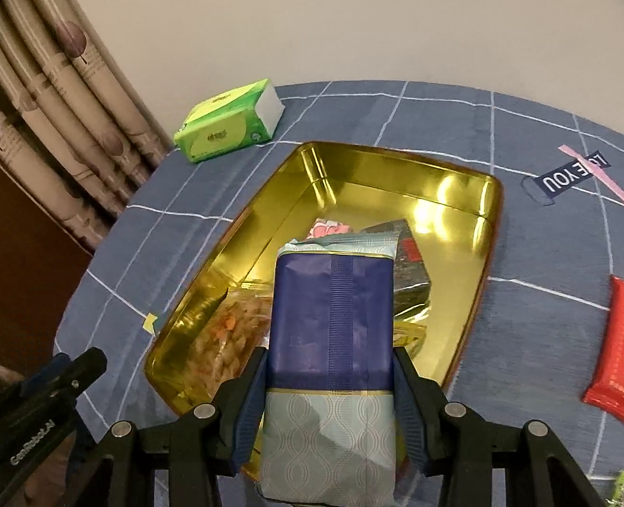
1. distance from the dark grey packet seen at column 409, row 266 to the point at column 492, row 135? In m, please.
0.211
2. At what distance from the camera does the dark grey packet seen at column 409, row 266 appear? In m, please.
0.178
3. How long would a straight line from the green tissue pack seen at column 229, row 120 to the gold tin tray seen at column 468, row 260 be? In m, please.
0.313
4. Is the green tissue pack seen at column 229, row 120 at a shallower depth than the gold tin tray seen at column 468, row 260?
No.
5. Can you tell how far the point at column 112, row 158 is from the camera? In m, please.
0.673
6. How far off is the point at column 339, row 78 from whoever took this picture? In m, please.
0.417
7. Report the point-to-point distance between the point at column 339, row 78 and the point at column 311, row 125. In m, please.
0.144
